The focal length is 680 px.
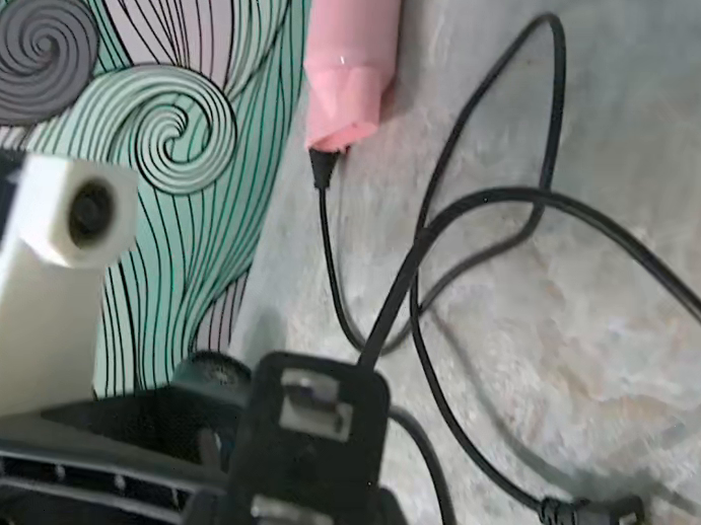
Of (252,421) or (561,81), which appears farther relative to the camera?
(561,81)

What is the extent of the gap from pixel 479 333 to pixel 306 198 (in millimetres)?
239

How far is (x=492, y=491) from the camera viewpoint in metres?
0.350

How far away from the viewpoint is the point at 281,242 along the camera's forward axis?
59.7cm

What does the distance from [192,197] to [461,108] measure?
0.343 metres

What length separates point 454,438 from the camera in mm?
350

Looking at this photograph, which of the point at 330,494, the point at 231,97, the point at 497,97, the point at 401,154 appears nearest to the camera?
the point at 330,494

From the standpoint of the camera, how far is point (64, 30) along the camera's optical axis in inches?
22.40

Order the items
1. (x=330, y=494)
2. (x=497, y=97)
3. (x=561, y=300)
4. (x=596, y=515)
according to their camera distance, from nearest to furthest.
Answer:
1. (x=330, y=494)
2. (x=596, y=515)
3. (x=561, y=300)
4. (x=497, y=97)

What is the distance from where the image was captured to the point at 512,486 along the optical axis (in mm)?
320

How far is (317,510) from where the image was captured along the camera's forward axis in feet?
0.291

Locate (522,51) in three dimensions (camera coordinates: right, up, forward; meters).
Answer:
(0.095, 0.111, 0.378)

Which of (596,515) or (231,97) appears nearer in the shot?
(596,515)

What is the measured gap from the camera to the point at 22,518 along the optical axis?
0.168 meters

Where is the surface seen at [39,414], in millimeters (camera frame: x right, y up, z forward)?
(-88, -39, 194)

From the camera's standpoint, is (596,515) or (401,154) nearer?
(596,515)

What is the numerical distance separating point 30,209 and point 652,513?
0.799 feet

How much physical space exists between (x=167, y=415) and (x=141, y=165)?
0.450 meters

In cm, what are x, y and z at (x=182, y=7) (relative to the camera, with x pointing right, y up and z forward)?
(-16.1, 22.9, 61.7)

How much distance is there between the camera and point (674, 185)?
29.3cm

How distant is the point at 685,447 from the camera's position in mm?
277

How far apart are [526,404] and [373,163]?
205mm

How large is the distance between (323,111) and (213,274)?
0.906 feet
